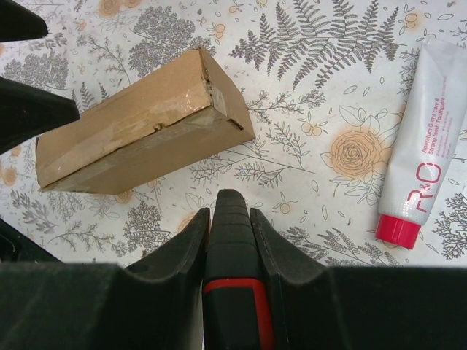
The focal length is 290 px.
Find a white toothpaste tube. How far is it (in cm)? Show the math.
Pixel: (427, 168)
Edges: (397, 245), (454, 45)
Span in pixels = sqrt((454 - 397)**2 + (245 - 45)**2) = 208 px
Real span ~ 15.9 cm
Distance = focal length * real span / span in pixels = 290 * 15.9 / 208 = 22.2 cm
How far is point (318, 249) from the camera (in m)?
0.25
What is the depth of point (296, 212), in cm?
25.9
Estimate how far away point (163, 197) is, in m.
0.31
